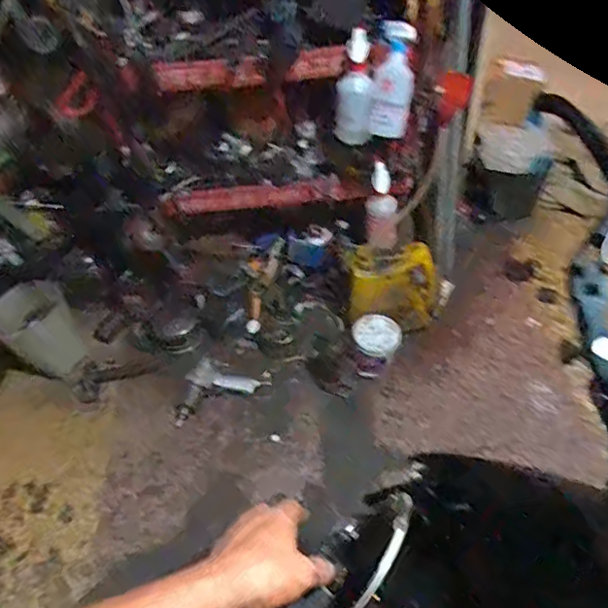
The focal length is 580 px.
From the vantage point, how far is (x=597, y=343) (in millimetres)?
290

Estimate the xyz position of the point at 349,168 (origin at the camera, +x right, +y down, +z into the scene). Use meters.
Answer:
(0.110, -0.331, 1.423)

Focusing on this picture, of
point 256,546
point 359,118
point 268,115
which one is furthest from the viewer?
point 268,115

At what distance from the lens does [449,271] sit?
5.850ft

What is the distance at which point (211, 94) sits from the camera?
4.557ft

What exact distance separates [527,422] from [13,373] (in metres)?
1.37

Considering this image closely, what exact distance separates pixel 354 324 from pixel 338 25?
0.72 meters

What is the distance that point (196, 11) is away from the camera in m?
1.22

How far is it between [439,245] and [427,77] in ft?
1.82

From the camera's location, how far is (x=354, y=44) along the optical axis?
1212 mm

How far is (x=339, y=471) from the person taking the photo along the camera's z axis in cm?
151.5

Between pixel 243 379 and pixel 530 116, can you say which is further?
pixel 530 116

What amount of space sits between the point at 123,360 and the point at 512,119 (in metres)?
1.40

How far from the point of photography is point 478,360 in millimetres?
1642

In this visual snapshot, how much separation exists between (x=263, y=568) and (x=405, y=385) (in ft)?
3.76

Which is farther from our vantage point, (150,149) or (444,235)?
(444,235)

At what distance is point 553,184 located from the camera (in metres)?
2.01

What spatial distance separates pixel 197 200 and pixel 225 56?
0.36m

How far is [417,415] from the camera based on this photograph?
152.0cm

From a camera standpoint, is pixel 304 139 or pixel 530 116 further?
pixel 530 116

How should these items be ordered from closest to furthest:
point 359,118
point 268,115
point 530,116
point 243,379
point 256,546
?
point 256,546, point 359,118, point 268,115, point 243,379, point 530,116

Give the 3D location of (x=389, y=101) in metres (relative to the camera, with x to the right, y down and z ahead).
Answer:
(0.185, -0.437, 1.257)

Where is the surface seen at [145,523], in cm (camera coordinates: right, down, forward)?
(-37.6, 52.1, 137.9)
